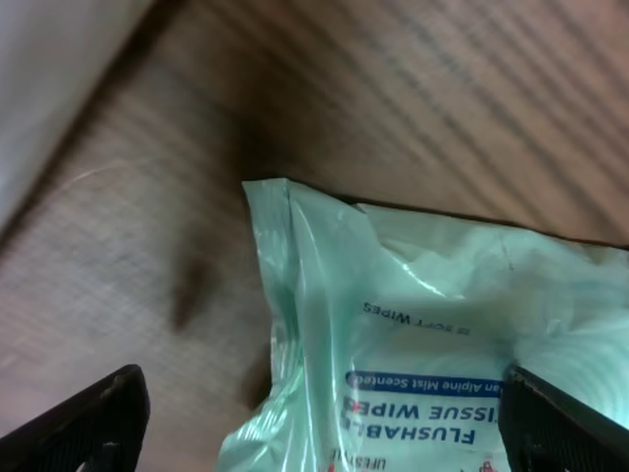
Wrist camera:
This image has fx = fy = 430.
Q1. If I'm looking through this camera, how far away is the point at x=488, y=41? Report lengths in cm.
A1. Roughly 8.5 cm.

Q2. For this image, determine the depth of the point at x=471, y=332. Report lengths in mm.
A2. It's roughly 101 mm from the lens.

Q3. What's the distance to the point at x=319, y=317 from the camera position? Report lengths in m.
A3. Depth: 0.096 m.

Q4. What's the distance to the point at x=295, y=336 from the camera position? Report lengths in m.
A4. 0.100 m or so.

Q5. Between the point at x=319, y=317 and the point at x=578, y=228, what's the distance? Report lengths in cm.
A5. Looks like 6.7 cm.

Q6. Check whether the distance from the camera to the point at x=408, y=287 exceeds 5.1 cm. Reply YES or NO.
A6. YES.

